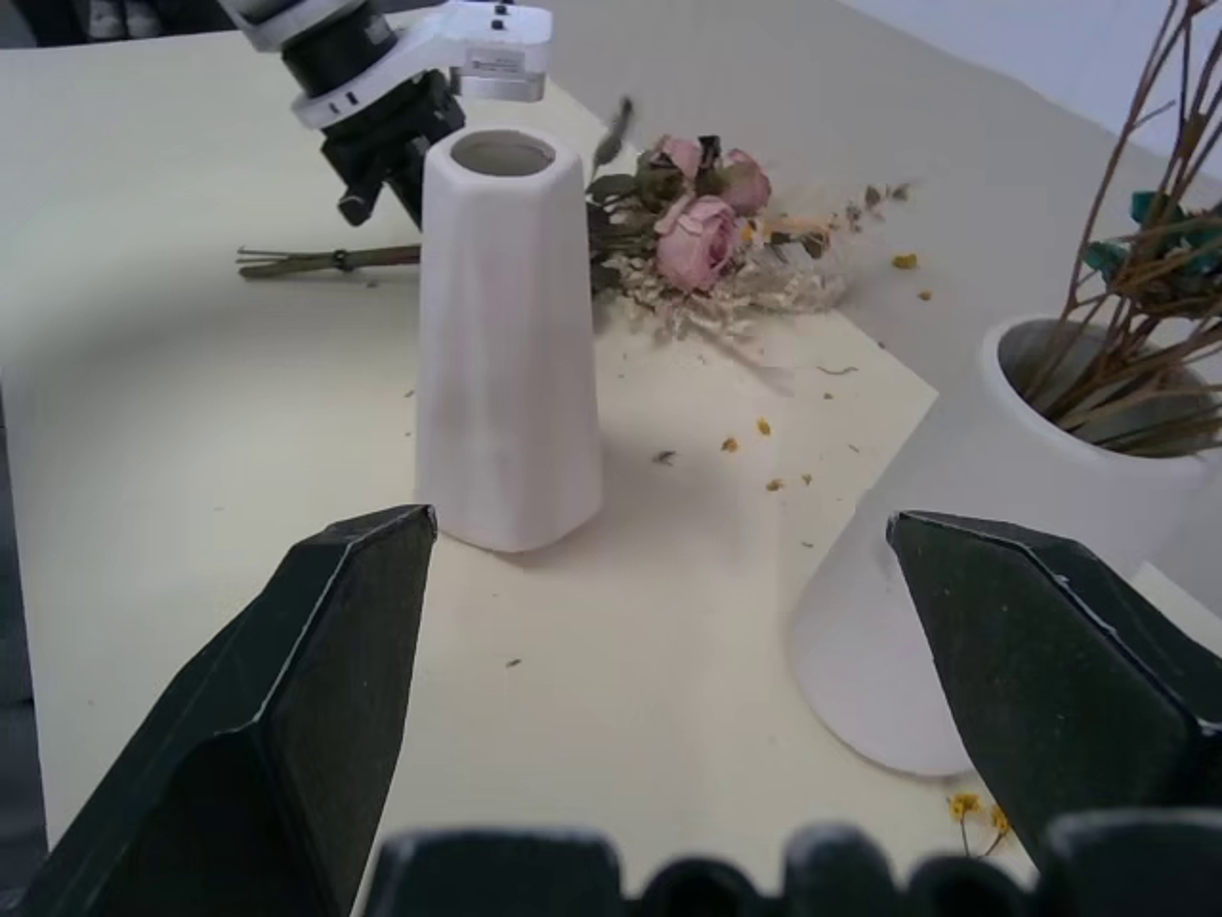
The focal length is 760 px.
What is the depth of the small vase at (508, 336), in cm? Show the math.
Real span ≈ 14.8 cm
Edge pixels: (508, 128), (508, 551)
Span in pixels = 551 - 128 = 423 px
Distance from the camera = focal length × real span / span in pixels = 760 × 14.8 / 423 = 26.6 cm
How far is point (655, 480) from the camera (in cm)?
33.5
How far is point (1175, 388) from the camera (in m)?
0.171
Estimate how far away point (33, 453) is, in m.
0.309
